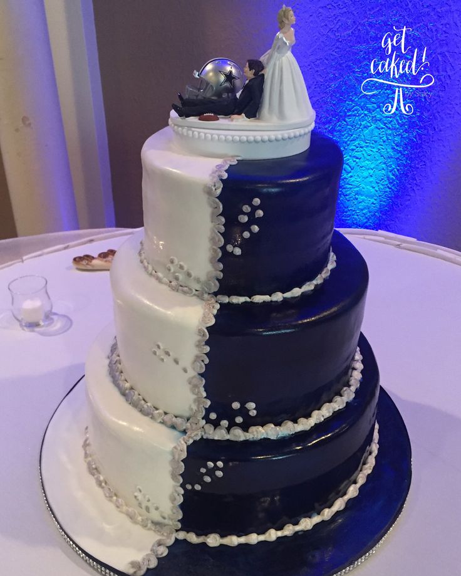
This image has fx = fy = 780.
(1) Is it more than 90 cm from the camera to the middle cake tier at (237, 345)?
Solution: no
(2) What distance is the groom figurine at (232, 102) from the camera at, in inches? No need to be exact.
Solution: Roughly 26 in from the viewpoint.
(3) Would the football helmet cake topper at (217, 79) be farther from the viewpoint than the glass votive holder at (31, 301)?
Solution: no
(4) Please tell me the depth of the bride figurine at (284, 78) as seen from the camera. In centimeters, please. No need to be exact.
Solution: I'd estimate 64 cm.
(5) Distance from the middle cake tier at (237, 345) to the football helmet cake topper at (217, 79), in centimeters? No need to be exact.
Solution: Just about 23 cm.
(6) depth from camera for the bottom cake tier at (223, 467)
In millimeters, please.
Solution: The camera is 668 mm from the bottom cake tier at (223, 467).
